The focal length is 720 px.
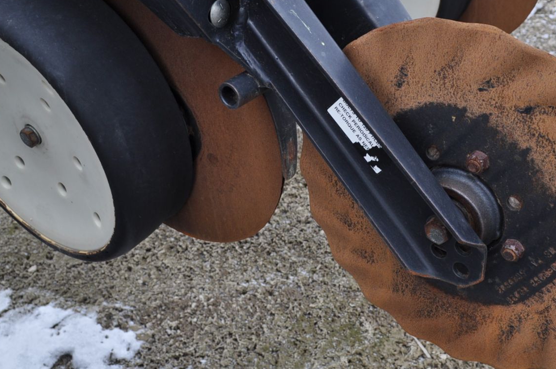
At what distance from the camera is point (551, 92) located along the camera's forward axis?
72 centimetres

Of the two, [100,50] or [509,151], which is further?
[100,50]

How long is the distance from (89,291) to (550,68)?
3.89 ft

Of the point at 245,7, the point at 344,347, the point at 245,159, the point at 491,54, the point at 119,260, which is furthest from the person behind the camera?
the point at 119,260

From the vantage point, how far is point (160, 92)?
1.06 meters

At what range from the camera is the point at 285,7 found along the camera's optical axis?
0.84 meters

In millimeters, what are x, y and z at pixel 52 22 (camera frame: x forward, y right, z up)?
(1010, -310, 224)

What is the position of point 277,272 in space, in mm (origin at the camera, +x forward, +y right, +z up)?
(1610, -1, -198)

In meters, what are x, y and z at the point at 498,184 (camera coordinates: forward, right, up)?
(0.78, 0.24, 0.00)

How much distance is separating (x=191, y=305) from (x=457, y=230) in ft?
2.87

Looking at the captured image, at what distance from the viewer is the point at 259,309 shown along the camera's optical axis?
59.8 inches

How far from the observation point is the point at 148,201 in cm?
108

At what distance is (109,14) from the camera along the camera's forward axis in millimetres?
1069

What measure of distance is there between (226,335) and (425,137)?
2.59ft

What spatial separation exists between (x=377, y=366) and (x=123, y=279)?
61 centimetres

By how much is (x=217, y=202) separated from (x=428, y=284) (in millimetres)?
421

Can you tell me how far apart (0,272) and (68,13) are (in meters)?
0.86

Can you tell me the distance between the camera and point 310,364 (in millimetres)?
1389

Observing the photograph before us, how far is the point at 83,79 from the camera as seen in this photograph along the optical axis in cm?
99

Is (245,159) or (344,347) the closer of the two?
(245,159)

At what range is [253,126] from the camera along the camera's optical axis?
1080mm

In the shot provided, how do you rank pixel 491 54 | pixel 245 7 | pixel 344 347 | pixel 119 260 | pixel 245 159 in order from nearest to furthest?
pixel 491 54, pixel 245 7, pixel 245 159, pixel 344 347, pixel 119 260

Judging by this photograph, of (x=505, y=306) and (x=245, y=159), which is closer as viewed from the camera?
(x=505, y=306)
